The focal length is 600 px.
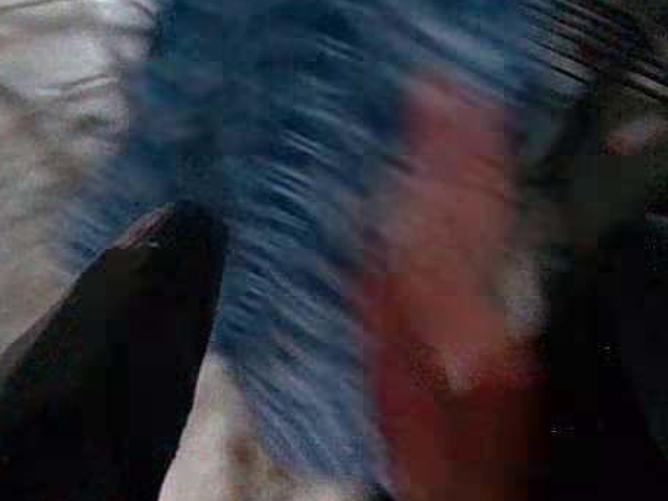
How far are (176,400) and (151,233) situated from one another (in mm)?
23

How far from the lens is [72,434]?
0.206 ft

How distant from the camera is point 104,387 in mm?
66

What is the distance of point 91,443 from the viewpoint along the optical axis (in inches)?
2.56

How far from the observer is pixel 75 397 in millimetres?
63

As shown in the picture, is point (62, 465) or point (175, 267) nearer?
point (62, 465)

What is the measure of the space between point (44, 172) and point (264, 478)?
0.57 metres

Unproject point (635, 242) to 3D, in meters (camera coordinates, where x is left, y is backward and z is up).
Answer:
(-0.047, -0.091, 0.001)

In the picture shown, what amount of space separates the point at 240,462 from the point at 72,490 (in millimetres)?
736

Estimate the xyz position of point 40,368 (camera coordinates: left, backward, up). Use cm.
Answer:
(3.0, -6.3, -1.2)

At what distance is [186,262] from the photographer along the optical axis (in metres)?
0.09

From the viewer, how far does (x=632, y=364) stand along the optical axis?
0.292 ft

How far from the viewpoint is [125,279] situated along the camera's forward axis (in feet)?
0.24

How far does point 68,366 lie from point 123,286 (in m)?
0.01

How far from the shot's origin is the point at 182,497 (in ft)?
2.34
